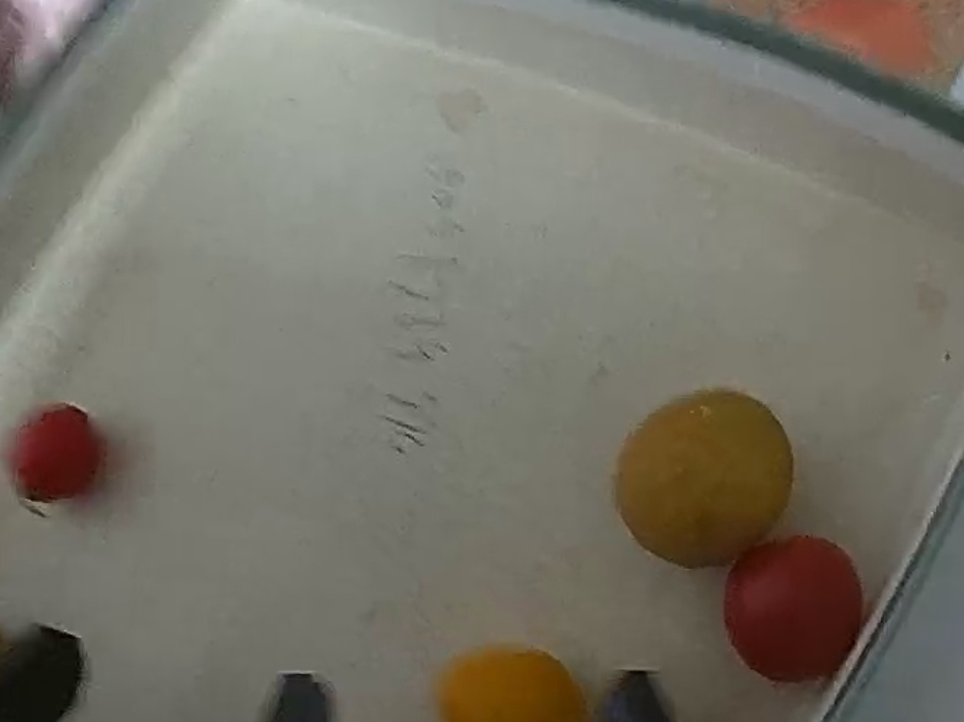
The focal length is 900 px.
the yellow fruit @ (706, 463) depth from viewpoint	4.9 inches
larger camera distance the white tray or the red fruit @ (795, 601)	the white tray
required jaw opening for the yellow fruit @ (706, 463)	1.1 inches
